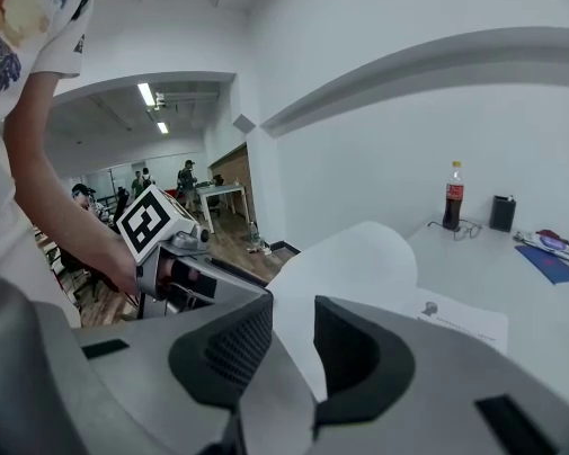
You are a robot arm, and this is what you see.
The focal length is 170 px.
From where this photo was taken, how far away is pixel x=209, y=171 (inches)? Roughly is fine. 217in
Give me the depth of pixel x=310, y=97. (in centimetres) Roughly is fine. 102cm
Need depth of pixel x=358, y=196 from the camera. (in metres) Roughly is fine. 1.07m
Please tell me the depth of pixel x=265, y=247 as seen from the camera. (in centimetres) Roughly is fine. 222cm
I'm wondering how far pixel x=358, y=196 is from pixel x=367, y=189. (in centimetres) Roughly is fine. 9cm
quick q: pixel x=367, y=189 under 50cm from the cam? no
